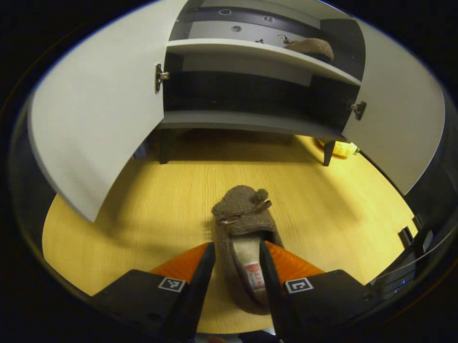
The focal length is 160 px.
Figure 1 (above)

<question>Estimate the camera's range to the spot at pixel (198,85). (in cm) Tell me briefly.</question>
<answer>Close to 43.5 cm.</answer>
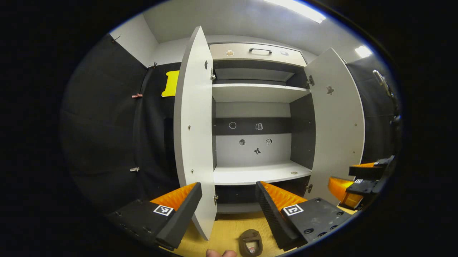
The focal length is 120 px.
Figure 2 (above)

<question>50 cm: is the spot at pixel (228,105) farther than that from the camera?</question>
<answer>yes</answer>
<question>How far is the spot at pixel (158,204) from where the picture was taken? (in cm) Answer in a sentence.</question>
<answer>The camera is 7.0 cm from the spot at pixel (158,204).</answer>
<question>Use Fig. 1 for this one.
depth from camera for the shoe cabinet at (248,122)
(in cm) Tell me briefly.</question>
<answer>Roughly 29.6 cm.</answer>
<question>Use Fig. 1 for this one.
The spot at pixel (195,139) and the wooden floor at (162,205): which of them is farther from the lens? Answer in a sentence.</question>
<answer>The spot at pixel (195,139) sits farther back.</answer>
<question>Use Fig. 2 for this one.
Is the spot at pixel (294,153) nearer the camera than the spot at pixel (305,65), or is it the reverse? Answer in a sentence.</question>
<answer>The spot at pixel (305,65) is closer to the camera.</answer>
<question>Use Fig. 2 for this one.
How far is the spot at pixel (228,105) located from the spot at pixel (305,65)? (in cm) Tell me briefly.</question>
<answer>Around 56.4 cm, point to point.</answer>
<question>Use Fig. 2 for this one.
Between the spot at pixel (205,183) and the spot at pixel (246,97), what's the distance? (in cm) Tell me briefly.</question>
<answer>Approximately 54.3 cm.</answer>
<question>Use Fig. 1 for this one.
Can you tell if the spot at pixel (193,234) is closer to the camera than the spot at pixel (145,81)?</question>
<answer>no</answer>
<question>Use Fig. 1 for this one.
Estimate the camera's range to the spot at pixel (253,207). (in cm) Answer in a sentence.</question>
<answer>It's about 20.1 cm away.</answer>
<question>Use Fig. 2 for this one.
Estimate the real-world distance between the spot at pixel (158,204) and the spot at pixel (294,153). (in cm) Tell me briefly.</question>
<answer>roughly 75.0 cm</answer>
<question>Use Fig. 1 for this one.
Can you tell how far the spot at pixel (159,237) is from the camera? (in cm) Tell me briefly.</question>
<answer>Estimated at 20.9 cm.</answer>
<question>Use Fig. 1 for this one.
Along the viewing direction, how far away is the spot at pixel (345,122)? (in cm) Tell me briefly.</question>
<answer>Somewhere near 30.7 cm.</answer>
